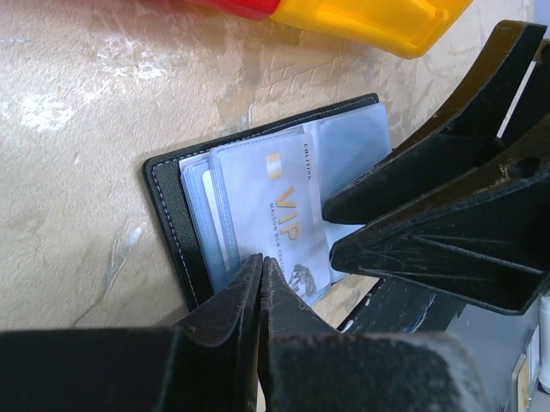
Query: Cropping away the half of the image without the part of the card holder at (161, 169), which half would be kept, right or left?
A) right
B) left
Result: B
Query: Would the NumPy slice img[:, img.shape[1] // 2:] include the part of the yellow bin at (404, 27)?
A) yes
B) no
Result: A
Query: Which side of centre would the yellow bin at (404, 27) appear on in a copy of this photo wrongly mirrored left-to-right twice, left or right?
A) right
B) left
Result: A
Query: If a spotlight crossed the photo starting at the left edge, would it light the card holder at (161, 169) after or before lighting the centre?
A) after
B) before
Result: B
